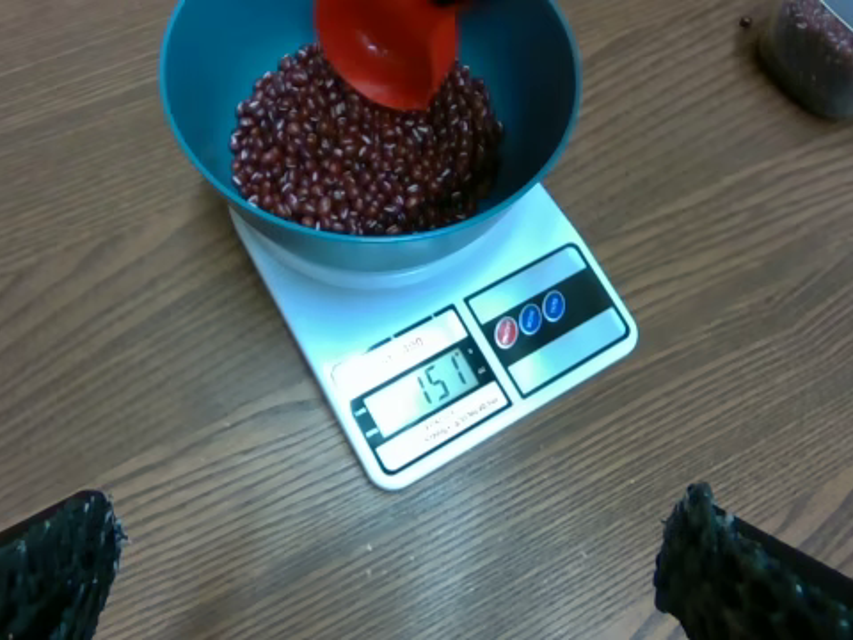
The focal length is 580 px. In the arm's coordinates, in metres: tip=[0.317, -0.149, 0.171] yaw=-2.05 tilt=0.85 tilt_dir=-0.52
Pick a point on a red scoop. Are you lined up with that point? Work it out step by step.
Red scoop: at (388, 38)
Spot straight below the gripper: (375, 548)
Gap right in the picture: about -0.001 m
Gap up in the picture: about 0.204 m
Picture right, in the arm's axes = (cos(yaw), sin(yaw)) = (cos(-2.05), sin(-2.05)) = (-0.461, -0.887)
Picture up, in the arm's axes = (-sin(yaw), cos(yaw)) = (0.887, -0.461)
Move = gap right * picture right + gap up * picture up = -0.001 * (-0.461, -0.887) + 0.204 * (0.887, -0.461) = (0.181, -0.093) m
Goal = tip + move = (0.317, -0.149) + (0.181, -0.093) = (0.498, -0.242) m
Distance to move = sqrt(0.181^2 + (-0.093)^2) = 0.203 m
Lined up (within 0.02 m)? 0.203 >= 0.02, so no
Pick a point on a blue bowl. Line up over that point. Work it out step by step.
Blue bowl: at (230, 38)
Spot straight below the gripper: (375, 548)
Gap right in the picture: about -0.072 m
Gap up in the picture: about 0.213 m
Picture right, in the arm's axes = (cos(yaw), sin(yaw)) = (cos(-2.05), sin(-2.05)) = (-0.461, -0.887)
Picture up, in the arm's axes = (-sin(yaw), cos(yaw)) = (0.887, -0.461)
Move = gap right * picture right + gap up * picture up = -0.072 * (-0.461, -0.887) + 0.213 * (0.887, -0.461) = (0.222, -0.034) m
Goal = tip + move = (0.317, -0.149) + (0.222, -0.034) = (0.539, -0.183) m
Distance to move = sqrt(0.222^2 + (-0.034)^2) = 0.225 m
Already lined up (within 0.02 m)? 0.225 >= 0.02, so no
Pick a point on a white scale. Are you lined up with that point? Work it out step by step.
White scale: at (452, 344)
Spot straight below the gripper: (375, 548)
Gap right in the picture: about 0.034 m
Gap up in the picture: about 0.091 m
Picture right, in the arm's axes = (cos(yaw), sin(yaw)) = (cos(-2.05), sin(-2.05)) = (-0.461, -0.887)
Picture up, in the arm's axes = (-sin(yaw), cos(yaw)) = (0.887, -0.461)
Move = gap right * picture right + gap up * picture up = 0.034 * (-0.461, -0.887) + 0.091 * (0.887, -0.461) = (0.065, -0.072) m
Goal = tip + move = (0.317, -0.149) + (0.065, -0.072) = (0.382, -0.221) m
Distance to move = sqrt(0.065^2 + (-0.072)^2) = 0.097 m
Lined up (within 0.02 m)? 0.097 >= 0.02, so no
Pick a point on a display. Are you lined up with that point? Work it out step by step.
Display: at (443, 379)
Spot straight below the gripper: (375, 548)
Gap right in the picture: about 0.029 m
Gap up in the picture: about 0.074 m
Picture right, in the arm's axes = (cos(yaw), sin(yaw)) = (cos(-2.05), sin(-2.05)) = (-0.461, -0.887)
Picture up, in the arm's axes = (-sin(yaw), cos(yaw)) = (0.887, -0.461)
Move = gap right * picture right + gap up * picture up = 0.029 * (-0.461, -0.887) + 0.074 * (0.887, -0.461) = (0.052, -0.060) m
Goal = tip + move = (0.317, -0.149) + (0.052, -0.060) = (0.369, -0.209) m
Distance to move = sqrt(0.052^2 + (-0.060)^2) = 0.079 m
Lined up (within 0.02 m)? 0.079 >= 0.02, so no
